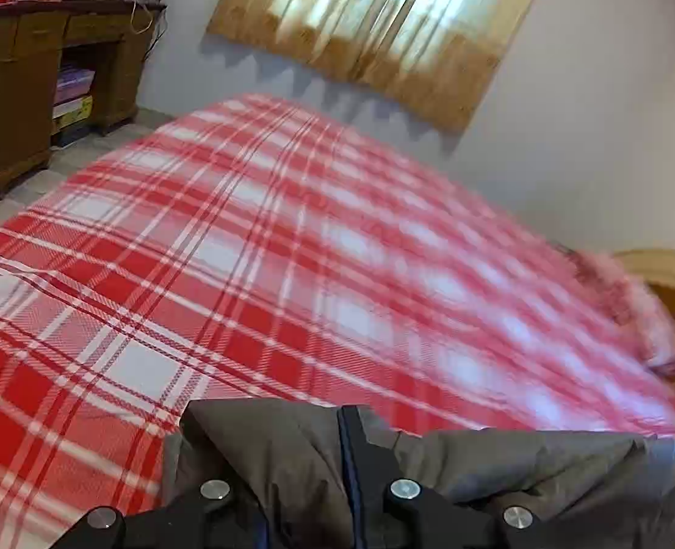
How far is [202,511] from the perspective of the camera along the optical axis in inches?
2.51

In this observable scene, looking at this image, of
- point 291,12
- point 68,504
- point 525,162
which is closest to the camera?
point 68,504

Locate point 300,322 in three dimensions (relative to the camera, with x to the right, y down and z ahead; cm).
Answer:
(-3.6, 4.7, 36.8)

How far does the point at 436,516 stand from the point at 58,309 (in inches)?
11.91

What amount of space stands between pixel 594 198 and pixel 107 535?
284.3 cm

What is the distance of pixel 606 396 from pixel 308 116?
1.14 m

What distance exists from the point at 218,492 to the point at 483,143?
7.640 ft

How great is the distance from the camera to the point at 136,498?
0.17 m

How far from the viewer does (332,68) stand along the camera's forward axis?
180.7 centimetres

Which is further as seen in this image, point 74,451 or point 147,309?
point 147,309

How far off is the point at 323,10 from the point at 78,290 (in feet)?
6.46

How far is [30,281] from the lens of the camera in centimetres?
24.4

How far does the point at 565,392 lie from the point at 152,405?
59.9 cm

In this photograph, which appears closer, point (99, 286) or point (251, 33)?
point (99, 286)

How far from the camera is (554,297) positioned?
2.842ft

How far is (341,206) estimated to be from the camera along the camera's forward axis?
647 mm

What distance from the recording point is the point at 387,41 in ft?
5.61

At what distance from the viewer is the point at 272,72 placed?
1.88m

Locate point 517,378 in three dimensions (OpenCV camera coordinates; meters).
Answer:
(0.261, 0.142, 0.479)

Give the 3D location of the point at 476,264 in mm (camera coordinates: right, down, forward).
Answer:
(291, -26, 746)

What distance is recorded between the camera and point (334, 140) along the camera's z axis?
1.02 meters

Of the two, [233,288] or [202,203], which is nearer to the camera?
[233,288]

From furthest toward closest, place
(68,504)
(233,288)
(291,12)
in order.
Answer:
(291,12)
(233,288)
(68,504)
